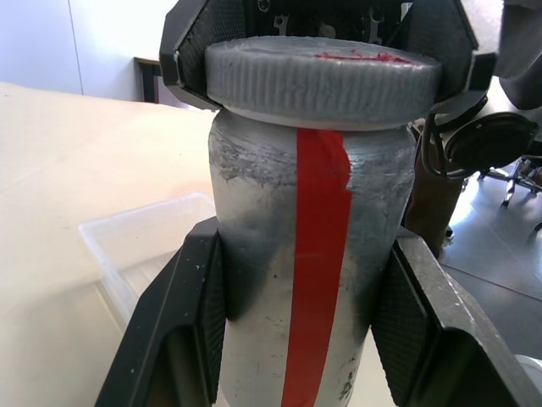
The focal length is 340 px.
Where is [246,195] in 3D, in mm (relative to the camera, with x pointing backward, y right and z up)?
(-65, -5, 2)

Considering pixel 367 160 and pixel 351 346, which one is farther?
pixel 351 346

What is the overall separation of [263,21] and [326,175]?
0.061 meters

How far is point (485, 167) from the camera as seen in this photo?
303mm

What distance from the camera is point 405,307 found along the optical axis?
0.066 m

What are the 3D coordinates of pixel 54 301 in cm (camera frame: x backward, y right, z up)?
(-21.9, -14.3, -6.4)

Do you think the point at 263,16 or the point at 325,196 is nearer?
the point at 325,196

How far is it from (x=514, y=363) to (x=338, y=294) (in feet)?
0.105

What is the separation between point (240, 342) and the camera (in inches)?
3.34

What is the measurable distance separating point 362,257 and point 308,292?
1.3 cm

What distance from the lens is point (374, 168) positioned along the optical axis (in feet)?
0.200

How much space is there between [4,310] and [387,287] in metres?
0.241

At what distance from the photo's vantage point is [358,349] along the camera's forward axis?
0.088 m

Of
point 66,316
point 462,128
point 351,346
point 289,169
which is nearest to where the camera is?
point 289,169

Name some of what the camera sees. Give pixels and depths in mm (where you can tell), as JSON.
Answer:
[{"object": "translucent box", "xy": [127, 242]}, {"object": "jar", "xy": [313, 281], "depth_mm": 69}]

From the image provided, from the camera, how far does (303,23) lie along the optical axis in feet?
0.339

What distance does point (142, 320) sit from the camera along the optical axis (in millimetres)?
61

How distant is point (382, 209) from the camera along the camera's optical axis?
0.065 metres
